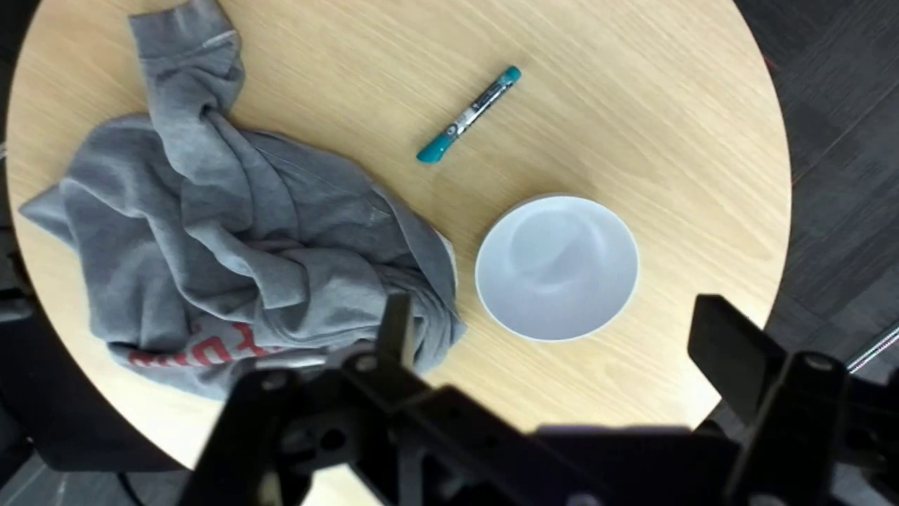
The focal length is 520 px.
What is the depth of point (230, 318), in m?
0.532
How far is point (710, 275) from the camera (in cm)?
61.0
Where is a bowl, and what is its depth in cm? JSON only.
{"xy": [558, 267], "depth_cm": 58.9}
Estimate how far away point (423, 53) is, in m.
0.513
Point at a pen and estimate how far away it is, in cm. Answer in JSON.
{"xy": [469, 114], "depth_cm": 51.9}
